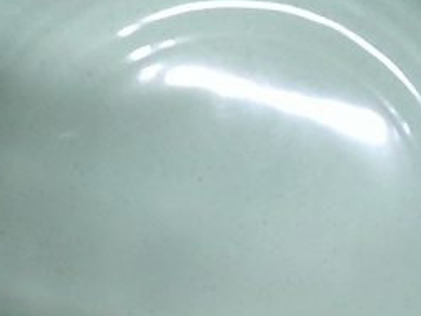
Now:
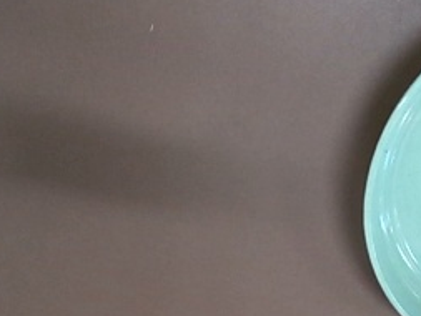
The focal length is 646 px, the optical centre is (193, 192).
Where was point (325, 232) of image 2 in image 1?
out of view
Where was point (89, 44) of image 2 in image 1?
out of view
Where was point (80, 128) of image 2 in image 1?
out of view
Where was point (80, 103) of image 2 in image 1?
out of view
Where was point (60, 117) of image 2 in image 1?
out of view
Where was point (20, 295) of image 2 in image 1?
out of view
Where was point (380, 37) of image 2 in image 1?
out of view
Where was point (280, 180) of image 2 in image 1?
out of view
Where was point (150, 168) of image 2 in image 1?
out of view
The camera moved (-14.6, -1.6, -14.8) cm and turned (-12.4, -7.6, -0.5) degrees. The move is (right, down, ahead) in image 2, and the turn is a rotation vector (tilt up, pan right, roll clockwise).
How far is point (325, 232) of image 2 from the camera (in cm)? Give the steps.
Match in image 1: out of view, so can't triangulate
Depth by eye ≈ 34.4 cm
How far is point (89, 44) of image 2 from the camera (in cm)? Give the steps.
Match in image 1: out of view, so can't triangulate
Depth by eye ≈ 31.2 cm
